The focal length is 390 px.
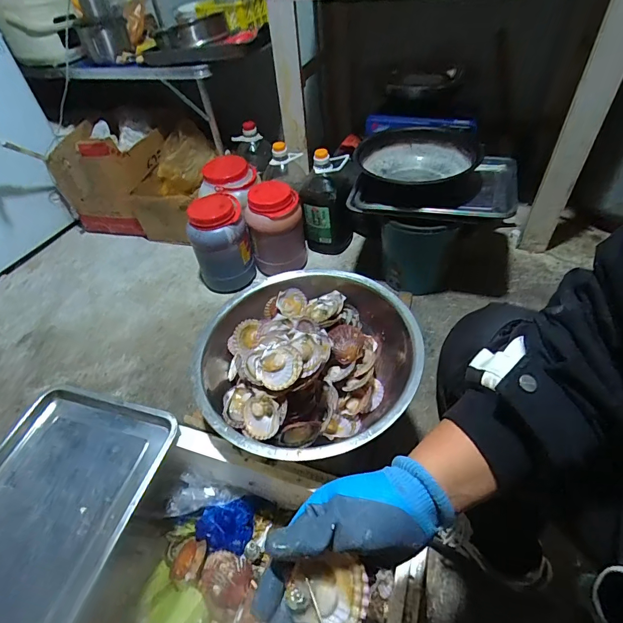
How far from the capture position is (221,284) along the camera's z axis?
1.268 m

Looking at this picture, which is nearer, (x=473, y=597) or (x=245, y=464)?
(x=245, y=464)

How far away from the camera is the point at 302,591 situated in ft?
1.027

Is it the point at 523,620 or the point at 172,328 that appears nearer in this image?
the point at 523,620

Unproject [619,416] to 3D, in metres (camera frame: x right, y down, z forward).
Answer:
(0.241, 0.082, 0.305)

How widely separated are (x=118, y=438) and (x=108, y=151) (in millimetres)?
1089

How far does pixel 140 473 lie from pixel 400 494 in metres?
0.453

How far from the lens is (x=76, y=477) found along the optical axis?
612 mm

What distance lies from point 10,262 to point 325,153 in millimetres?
1245

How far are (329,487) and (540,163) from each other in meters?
1.356

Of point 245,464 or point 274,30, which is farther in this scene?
point 274,30

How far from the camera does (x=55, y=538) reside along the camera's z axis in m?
0.568

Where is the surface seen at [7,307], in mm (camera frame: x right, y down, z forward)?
(-1051, -13, 1347)

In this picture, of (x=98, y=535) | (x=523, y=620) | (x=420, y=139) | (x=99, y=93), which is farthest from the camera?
(x=99, y=93)

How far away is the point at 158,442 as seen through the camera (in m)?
0.632

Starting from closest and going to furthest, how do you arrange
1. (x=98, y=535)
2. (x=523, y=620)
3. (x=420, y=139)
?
(x=98, y=535), (x=523, y=620), (x=420, y=139)

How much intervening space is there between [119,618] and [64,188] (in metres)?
1.448

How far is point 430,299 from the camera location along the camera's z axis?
3.824 ft

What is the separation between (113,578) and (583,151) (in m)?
1.617

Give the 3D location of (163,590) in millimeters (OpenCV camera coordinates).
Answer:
(-237, 446, 624)

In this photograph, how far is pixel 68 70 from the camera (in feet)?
4.660

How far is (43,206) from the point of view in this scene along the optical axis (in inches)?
59.50

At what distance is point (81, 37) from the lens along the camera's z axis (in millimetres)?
1349
